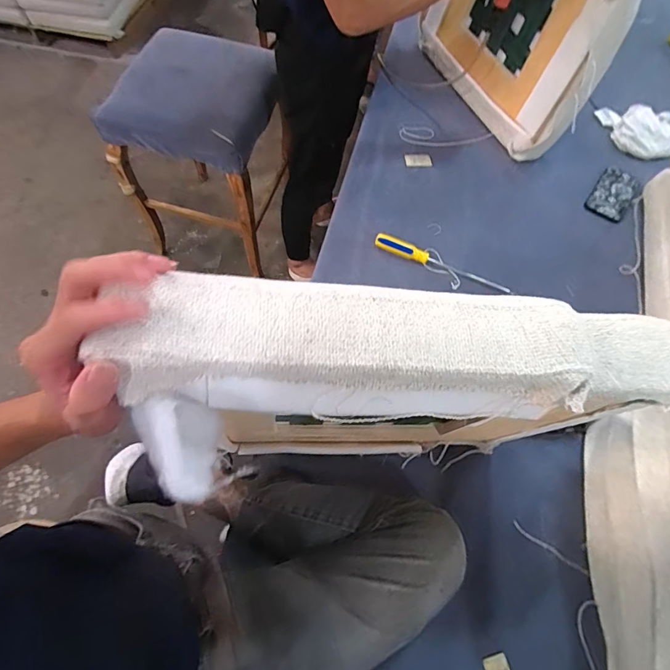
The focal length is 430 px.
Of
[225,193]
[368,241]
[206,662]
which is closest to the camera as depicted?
[206,662]

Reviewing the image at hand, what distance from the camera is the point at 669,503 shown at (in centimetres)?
52.5

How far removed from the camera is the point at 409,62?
3.896ft

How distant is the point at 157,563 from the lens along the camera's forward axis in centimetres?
46.9

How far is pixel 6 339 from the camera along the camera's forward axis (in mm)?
1578

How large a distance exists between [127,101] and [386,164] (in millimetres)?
850

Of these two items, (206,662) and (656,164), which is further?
(656,164)

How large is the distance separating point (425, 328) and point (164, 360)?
0.572ft

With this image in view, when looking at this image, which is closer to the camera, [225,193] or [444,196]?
[444,196]

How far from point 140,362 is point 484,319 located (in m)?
0.236

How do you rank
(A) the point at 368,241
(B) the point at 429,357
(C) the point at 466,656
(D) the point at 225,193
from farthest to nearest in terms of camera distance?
(D) the point at 225,193
(A) the point at 368,241
(C) the point at 466,656
(B) the point at 429,357

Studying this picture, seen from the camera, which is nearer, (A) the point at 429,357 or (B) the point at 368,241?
(A) the point at 429,357

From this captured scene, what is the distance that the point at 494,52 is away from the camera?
992 mm

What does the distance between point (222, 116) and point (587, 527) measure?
4.163 ft

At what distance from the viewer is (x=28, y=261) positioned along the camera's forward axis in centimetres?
174.6

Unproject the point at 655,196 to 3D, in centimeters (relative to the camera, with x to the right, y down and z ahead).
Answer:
(70.7, -31.3, 94.8)

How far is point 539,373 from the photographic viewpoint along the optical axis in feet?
1.015

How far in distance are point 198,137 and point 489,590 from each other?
1.132 m

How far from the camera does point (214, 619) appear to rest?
0.532m

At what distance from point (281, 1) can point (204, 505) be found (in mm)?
968

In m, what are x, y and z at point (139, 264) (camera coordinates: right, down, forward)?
(-0.127, -0.047, 0.265)

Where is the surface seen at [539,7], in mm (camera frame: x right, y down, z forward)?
(435, -705, 859)

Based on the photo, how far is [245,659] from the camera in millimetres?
510
